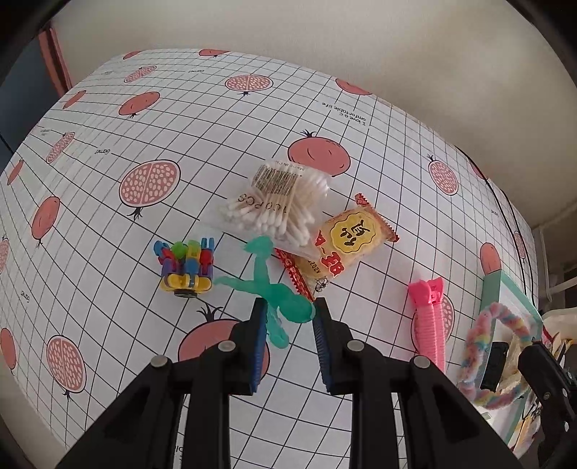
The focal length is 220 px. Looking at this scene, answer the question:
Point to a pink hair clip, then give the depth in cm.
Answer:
[427, 324], 15.5 cm

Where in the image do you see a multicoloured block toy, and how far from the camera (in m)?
(186,263), 0.131 m

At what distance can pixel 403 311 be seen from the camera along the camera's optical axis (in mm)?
175

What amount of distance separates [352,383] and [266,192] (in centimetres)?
13.6

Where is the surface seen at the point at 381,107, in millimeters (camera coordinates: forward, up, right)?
(300, 211, 151)

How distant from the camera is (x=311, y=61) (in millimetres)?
362

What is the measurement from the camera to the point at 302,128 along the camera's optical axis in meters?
0.24

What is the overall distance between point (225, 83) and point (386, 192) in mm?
274

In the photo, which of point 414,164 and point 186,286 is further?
point 414,164

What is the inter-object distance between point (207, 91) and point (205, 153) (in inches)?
5.24

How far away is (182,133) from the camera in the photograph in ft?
0.72

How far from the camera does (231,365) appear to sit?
7.0 cm

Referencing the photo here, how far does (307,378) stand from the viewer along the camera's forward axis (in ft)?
0.47

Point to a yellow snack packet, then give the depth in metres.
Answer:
[346,241], 0.165 metres

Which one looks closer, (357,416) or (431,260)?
(357,416)

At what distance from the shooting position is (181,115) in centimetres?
23.0

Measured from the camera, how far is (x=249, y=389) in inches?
2.43

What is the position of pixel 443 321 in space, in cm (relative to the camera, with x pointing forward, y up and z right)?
(15.3, -7.6, 14.0)

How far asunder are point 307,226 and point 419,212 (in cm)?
15.5
